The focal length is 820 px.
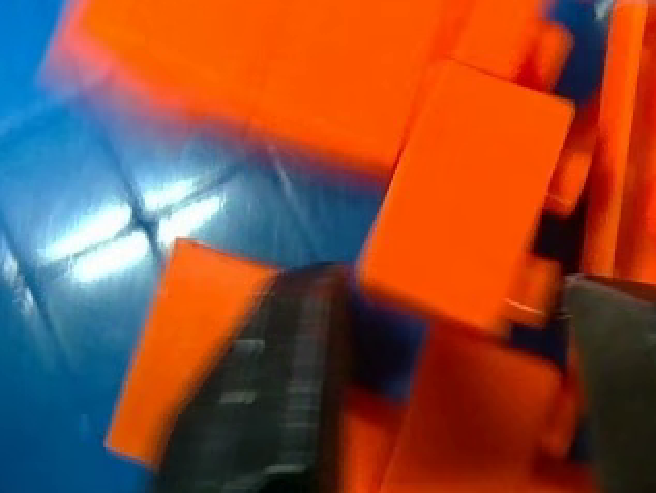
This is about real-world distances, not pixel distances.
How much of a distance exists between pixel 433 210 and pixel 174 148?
0.055 metres

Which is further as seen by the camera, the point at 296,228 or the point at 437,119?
the point at 296,228

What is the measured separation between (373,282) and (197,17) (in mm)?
41

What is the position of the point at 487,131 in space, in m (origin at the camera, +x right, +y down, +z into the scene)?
(0.019, -0.014, 0.098)

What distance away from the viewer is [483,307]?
9.9 cm

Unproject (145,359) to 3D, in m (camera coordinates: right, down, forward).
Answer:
(-0.026, 0.016, 0.118)

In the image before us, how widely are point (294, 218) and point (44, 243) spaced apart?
4.3cm

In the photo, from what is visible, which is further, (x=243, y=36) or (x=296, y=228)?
(x=296, y=228)

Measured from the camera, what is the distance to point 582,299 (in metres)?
0.104

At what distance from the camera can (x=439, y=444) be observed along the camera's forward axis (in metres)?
0.109

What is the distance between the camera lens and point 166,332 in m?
0.117

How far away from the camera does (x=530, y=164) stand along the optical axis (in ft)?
0.319

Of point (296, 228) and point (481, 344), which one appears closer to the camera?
point (481, 344)

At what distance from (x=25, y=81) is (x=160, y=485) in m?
0.098

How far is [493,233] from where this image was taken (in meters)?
0.098

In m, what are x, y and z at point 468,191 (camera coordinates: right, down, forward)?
(0.017, -0.007, 0.098)

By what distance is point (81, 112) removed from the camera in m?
0.141

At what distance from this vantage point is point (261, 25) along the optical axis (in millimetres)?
106

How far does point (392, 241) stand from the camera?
100 mm

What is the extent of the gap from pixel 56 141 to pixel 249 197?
0.035m
